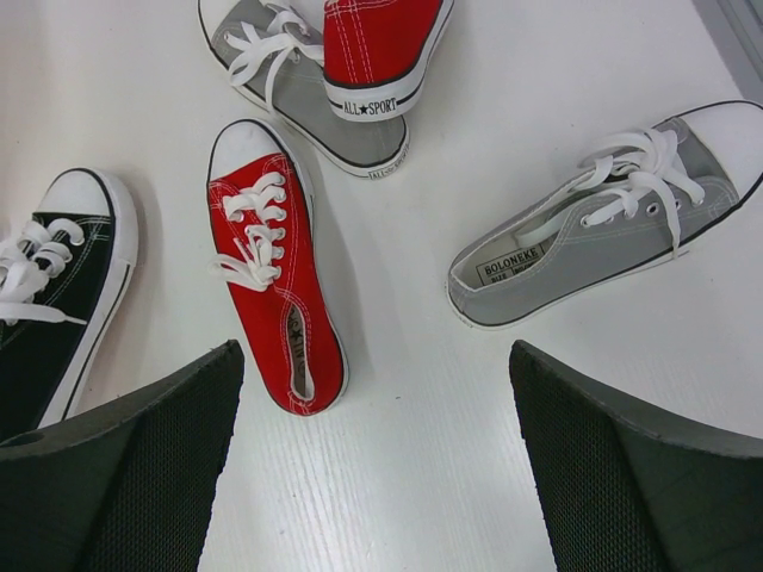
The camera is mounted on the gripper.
**How much lateral travel brings the tool tip in line with the red shoe located at 260,191? Reply in plain English.**
For the fingers to line up with the red shoe located at 260,191, the hand should shift 3.5 in to the left.

**From the tips of the fingers, how far forward along the approach axis is the grey sneaker located at 656,187? Reply in plain English.**
The axial distance from the jaws to the grey sneaker located at 656,187 is 5.6 in.

**The black sneaker located at 67,268: how far in front of the fingers, along the direction the hand points? Reply in plain English.**
Ignoring sideways offset, the black sneaker located at 67,268 is ahead of the fingertips along the gripper's axis by 6.5 in.

**how far left or right do the fingers have to go to be in line with the black sneaker located at 67,268
Reply in plain English.**
The horizontal offset in the image from the tool tip to the black sneaker located at 67,268 is 9.5 in to the left.

**Is the grey sneaker located at 656,187 left or right of the robot hand? Reply in plain English.**
The lateral correction needed for the grey sneaker located at 656,187 is to the right.

**Robot, how far are your fingertips from the red sneaker located at 379,42? Reply in plain English.**
From the fingertips, the distance to the red sneaker located at 379,42 comes to 8.2 in.

**How much more forward travel do the fingers need to be level with the red shoe located at 260,191? Reply in plain English.**
In the pointing direction, the distance still to close between the jaws and the red shoe located at 260,191 is 8.2 in.

